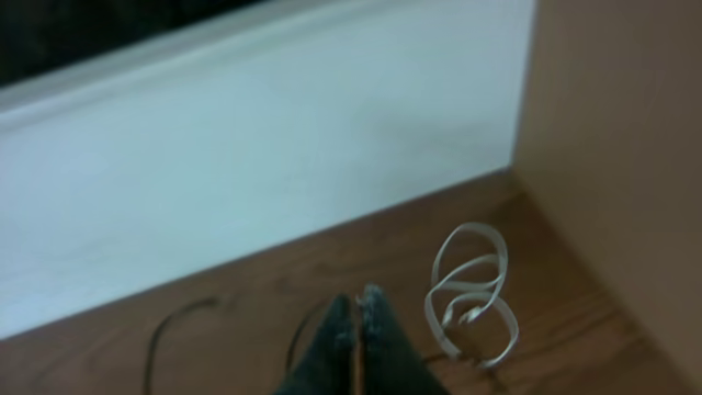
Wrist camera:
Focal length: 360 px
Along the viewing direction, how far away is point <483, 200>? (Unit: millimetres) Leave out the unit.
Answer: 640
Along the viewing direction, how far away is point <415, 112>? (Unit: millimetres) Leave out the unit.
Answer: 524
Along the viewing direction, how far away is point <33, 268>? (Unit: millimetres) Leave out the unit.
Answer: 547
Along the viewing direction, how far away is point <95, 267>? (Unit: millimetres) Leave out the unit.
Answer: 580
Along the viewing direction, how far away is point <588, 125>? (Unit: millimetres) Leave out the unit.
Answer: 441
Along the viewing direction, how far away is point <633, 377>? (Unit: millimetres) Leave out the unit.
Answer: 434
